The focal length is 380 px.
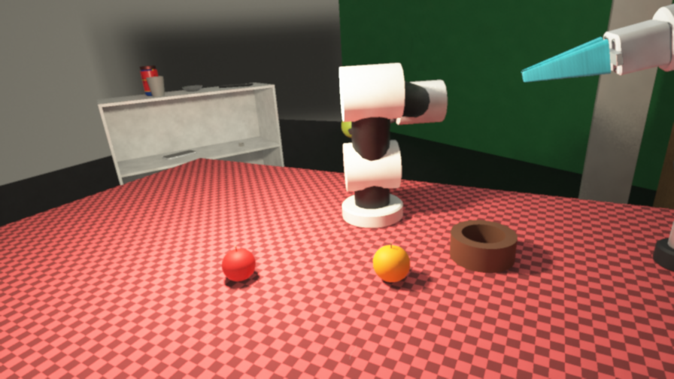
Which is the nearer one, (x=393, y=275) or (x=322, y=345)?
(x=322, y=345)

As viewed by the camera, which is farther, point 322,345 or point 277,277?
point 277,277

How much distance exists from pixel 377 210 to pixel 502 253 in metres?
0.29

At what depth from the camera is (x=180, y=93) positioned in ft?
5.50

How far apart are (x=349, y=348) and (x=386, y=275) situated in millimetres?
150

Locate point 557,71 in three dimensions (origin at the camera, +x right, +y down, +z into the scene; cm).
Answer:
(27.5, -14.8, 47.1)

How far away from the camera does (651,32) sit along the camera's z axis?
0.41 metres

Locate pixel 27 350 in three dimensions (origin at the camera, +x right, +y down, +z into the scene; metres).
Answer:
(-0.453, 0.235, 0.553)

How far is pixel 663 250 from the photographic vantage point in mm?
635

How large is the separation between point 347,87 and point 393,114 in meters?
0.11

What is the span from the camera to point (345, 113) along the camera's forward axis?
0.74 metres

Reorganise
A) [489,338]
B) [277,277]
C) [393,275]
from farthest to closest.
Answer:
[277,277] → [393,275] → [489,338]

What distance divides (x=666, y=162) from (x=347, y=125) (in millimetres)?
1529

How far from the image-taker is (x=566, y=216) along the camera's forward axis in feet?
2.76

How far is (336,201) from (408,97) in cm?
33.4

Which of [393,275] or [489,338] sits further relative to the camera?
[393,275]

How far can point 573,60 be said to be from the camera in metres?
0.46

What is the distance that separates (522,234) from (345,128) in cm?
59.9

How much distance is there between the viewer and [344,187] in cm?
110.9

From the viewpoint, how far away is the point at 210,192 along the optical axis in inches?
44.92

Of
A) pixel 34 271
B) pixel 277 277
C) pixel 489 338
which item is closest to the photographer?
pixel 489 338

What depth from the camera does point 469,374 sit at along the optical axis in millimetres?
463

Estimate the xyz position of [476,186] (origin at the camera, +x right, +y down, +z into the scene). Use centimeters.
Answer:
(102.4, -1.9, 277.2)
